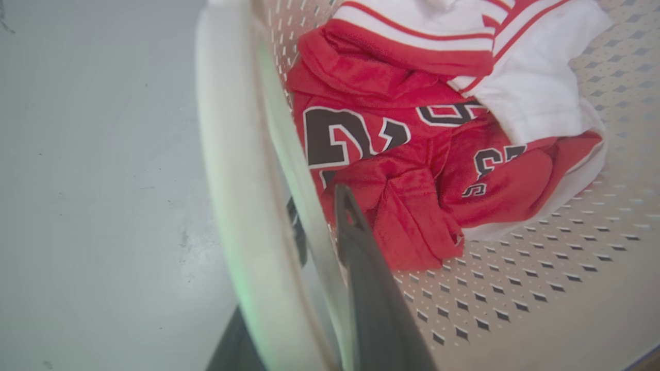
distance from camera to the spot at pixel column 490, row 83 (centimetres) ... 19
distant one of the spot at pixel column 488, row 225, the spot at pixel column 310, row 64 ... spot at pixel column 488, row 225
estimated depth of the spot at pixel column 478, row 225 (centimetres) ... 21
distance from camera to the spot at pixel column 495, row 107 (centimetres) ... 19
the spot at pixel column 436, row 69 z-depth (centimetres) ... 18
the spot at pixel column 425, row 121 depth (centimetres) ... 20
